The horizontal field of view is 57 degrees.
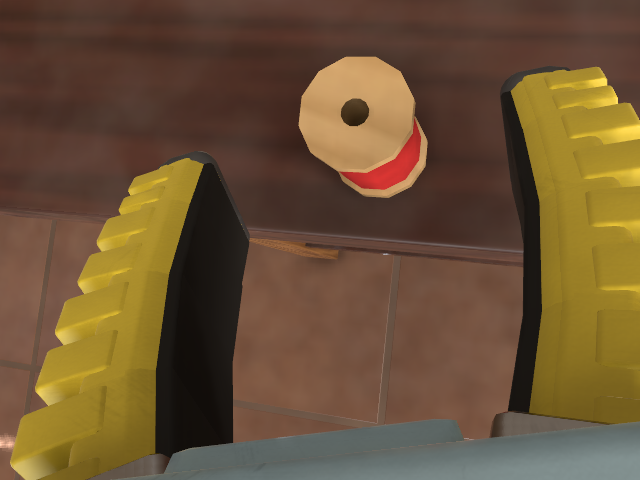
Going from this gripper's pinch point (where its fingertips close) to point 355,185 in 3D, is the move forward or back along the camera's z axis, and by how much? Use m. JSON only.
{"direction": "forward", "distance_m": 0.059}

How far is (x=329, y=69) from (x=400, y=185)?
0.161 feet

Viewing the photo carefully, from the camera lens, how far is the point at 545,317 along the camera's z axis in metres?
0.074

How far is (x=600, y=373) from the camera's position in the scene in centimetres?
6.3

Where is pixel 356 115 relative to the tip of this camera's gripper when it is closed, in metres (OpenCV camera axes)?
(0.001, -0.021, 0.033)

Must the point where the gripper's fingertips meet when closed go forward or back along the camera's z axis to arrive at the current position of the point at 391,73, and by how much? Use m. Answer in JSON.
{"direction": "forward", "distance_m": 0.018}

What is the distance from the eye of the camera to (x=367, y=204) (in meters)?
0.201

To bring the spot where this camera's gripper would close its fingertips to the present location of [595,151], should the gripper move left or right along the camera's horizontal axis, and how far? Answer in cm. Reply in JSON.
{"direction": "right", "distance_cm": 3.4}

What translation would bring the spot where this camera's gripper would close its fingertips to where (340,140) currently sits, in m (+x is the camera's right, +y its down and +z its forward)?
(-0.004, -0.012, 0.020)

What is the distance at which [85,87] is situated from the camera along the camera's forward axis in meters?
0.235

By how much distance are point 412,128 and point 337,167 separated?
2.2 cm

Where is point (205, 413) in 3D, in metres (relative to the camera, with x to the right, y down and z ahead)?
(-0.019, 0.028, 0.096)

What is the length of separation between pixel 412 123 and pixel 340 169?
2.3 centimetres

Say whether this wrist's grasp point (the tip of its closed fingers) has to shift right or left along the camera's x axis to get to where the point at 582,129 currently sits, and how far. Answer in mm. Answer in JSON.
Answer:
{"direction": "right", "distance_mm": 34}

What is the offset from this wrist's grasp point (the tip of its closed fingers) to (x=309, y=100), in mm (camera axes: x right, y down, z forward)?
(-13, -24, 24)

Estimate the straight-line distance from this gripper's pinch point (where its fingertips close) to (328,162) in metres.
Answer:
0.023

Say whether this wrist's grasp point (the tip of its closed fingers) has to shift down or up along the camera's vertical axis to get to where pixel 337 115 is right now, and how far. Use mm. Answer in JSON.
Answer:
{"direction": "up", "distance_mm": 19}

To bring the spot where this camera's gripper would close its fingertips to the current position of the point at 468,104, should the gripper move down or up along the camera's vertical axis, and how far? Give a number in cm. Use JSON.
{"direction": "up", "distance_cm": 3.0}

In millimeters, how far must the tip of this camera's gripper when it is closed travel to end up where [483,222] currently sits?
67

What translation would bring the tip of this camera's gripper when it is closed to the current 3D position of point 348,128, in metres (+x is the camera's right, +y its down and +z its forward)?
(-0.002, -0.015, 0.020)
